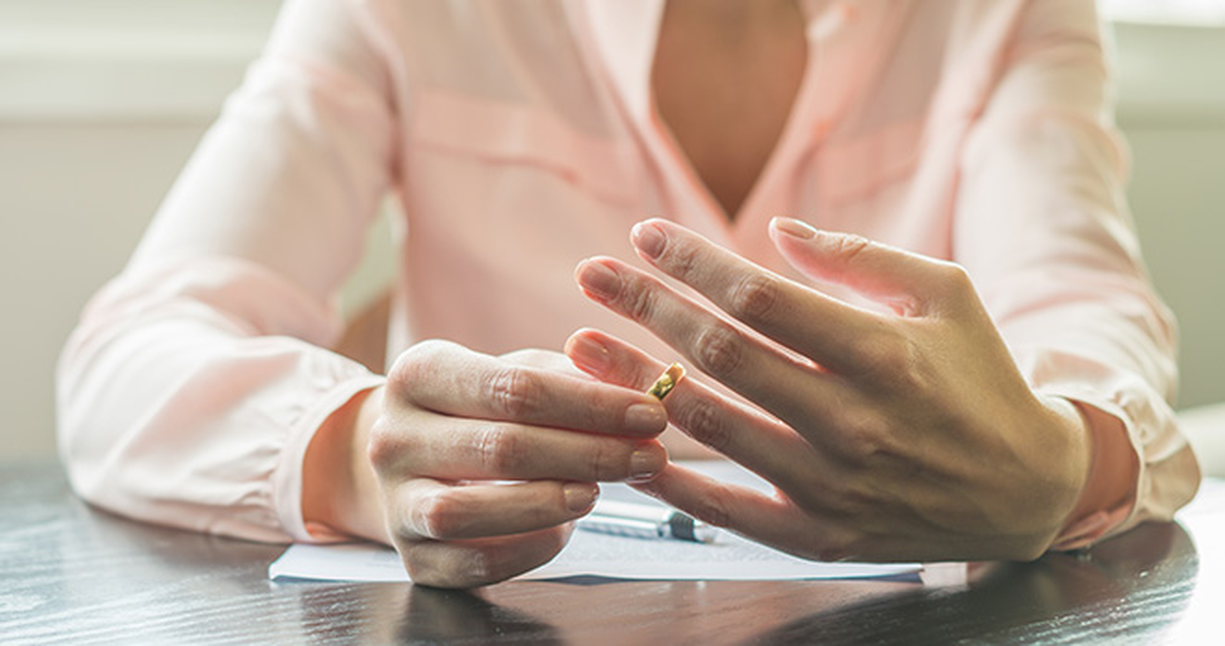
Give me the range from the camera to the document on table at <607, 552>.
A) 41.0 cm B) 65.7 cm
B
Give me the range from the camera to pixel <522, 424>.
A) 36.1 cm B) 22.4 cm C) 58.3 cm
C
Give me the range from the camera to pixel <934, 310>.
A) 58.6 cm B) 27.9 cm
A
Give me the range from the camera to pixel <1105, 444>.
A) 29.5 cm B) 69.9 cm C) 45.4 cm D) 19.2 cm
B
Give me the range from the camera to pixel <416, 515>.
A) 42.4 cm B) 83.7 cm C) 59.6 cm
C
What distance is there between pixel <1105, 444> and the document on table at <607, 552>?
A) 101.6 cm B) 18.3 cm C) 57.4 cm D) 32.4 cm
B
